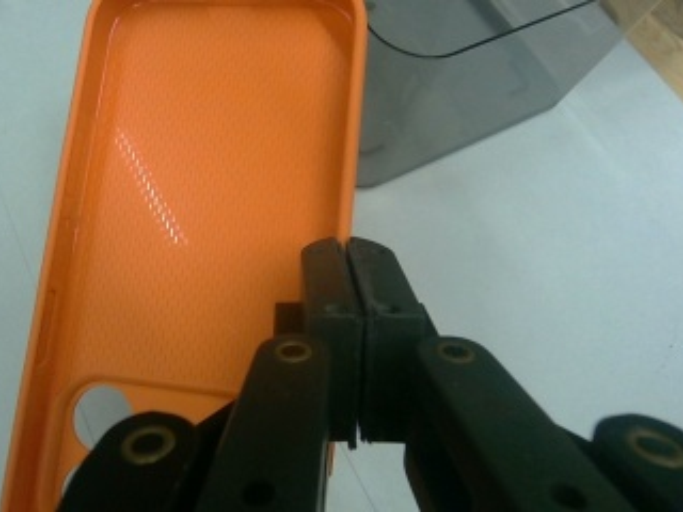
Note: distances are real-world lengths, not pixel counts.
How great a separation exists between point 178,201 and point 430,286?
0.161m

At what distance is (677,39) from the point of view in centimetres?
36.8

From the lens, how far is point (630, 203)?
0.282 meters

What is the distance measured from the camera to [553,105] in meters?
0.293

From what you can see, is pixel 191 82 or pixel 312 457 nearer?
pixel 312 457

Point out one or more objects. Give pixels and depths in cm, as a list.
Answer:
- box [468, 97]: 20.6 cm
- case [201, 193]: 10.5 cm

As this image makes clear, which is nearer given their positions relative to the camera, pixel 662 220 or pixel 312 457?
pixel 312 457

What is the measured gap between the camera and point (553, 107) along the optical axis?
29.7 cm

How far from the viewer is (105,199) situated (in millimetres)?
104

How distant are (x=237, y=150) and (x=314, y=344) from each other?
0.057m

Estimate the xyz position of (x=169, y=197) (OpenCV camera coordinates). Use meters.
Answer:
(-0.040, -0.014, 0.105)

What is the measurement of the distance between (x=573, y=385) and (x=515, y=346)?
33 millimetres

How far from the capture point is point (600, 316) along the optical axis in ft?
0.829

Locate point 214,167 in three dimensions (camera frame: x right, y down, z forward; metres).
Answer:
(-0.030, -0.021, 0.106)

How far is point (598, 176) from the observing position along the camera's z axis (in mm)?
285

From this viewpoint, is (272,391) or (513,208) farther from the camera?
(513,208)

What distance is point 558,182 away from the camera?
277 mm

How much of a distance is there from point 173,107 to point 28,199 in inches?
6.14
